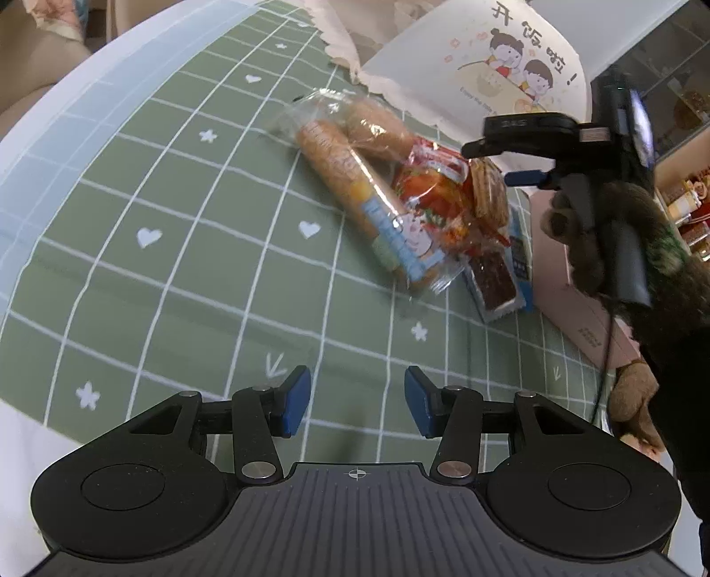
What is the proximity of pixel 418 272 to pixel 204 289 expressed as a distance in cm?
13.7

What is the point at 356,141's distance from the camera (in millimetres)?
237

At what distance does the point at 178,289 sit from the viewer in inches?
6.59

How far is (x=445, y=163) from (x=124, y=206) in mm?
280

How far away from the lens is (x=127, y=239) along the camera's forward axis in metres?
0.16

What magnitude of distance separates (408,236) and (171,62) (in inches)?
11.03

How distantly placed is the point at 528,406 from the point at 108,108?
32.2 cm

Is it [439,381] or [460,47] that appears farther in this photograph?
[460,47]

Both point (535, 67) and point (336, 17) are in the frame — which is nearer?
point (535, 67)

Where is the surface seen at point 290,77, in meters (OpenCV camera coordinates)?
(-0.067, -0.223, 0.286)

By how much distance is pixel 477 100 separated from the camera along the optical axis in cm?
36.7

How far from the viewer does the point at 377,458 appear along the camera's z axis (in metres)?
0.18

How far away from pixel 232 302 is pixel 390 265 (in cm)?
10.8

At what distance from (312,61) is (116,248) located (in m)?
0.30

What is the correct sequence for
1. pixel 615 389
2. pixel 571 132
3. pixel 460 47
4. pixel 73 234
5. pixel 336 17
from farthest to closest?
1. pixel 336 17
2. pixel 615 389
3. pixel 460 47
4. pixel 571 132
5. pixel 73 234

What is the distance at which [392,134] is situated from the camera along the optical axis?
252mm

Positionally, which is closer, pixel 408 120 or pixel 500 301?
pixel 500 301

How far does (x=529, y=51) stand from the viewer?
0.33m

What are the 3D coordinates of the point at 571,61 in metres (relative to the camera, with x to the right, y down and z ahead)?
(0.340, -0.366, 0.342)

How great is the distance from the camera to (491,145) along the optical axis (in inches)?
10.05

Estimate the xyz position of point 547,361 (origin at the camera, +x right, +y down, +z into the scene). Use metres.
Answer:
(0.203, 0.072, 0.304)

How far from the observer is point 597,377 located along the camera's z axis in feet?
1.17

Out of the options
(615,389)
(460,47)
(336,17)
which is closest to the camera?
(460,47)
